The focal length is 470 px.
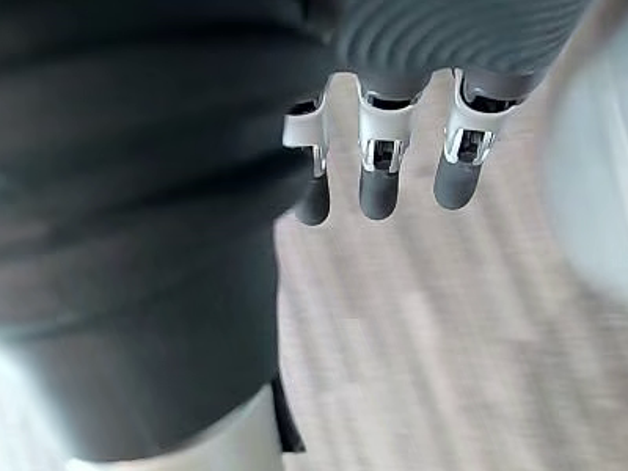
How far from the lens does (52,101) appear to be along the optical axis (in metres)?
0.044

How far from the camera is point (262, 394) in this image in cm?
6.2

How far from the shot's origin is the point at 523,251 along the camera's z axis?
0.562 meters

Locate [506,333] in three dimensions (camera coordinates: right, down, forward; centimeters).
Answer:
(24.0, 12.2, 57.3)

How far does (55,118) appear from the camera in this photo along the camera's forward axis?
0.045 m

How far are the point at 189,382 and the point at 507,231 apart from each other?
22.71 inches

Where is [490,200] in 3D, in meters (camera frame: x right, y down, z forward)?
(0.223, -0.044, 0.586)

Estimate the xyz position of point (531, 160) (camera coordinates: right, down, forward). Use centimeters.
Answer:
(26.1, -8.9, 55.6)

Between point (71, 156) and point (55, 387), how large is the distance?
25 mm

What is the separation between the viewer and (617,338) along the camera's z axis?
0.502 m

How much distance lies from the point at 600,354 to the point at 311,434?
43.5 centimetres

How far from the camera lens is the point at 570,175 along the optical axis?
531 millimetres

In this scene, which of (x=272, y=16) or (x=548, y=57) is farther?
(x=548, y=57)

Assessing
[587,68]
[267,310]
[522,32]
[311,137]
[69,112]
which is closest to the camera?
[69,112]

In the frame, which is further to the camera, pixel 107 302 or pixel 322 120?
pixel 322 120

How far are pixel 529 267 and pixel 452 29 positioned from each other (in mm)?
533

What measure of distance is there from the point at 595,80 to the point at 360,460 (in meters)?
0.586

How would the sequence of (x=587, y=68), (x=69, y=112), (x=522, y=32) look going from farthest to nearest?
(x=587, y=68)
(x=522, y=32)
(x=69, y=112)

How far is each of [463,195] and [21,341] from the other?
16.9 centimetres

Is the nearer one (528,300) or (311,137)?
(311,137)

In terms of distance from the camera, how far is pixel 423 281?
2.092ft

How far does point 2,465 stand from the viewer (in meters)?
1.279

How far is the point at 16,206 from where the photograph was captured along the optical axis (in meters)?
0.048
